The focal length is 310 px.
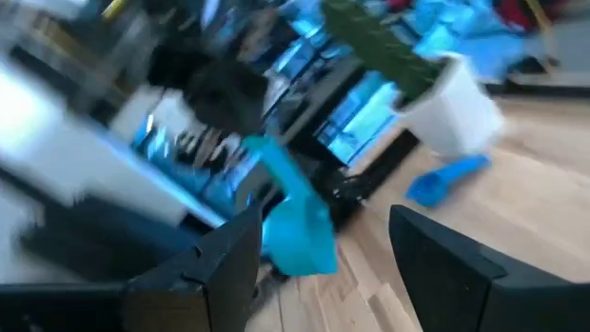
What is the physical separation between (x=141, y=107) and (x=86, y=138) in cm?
55.2

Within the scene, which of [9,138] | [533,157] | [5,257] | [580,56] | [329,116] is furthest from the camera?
[9,138]

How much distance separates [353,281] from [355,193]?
20.2 centimetres

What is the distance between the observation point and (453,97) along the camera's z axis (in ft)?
1.470

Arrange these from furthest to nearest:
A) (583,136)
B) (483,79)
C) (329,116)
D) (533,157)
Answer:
(329,116)
(483,79)
(533,157)
(583,136)

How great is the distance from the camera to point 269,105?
28.2 centimetres

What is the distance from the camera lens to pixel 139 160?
3.018 m

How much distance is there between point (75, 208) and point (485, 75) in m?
2.626

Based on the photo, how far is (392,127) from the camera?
0.793 metres

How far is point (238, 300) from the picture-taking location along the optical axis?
7.9cm

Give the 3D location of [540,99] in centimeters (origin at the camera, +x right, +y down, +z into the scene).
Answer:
(38.4, -10.4, 47.6)

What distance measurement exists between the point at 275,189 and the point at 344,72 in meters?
0.467

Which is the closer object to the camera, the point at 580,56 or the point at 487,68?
the point at 580,56

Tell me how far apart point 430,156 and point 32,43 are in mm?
2937

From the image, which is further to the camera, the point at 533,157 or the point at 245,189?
the point at 245,189

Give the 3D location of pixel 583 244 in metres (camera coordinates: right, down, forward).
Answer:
(0.288, 0.079, 0.302)

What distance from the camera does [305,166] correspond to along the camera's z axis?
0.664m

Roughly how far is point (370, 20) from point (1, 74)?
10.671 ft

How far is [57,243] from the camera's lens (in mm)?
2182

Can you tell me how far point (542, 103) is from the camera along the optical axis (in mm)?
466

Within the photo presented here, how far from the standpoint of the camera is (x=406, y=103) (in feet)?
1.740

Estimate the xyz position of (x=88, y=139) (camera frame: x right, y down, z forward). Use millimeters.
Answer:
(-1853, -238, 2770)

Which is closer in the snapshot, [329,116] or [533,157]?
[533,157]
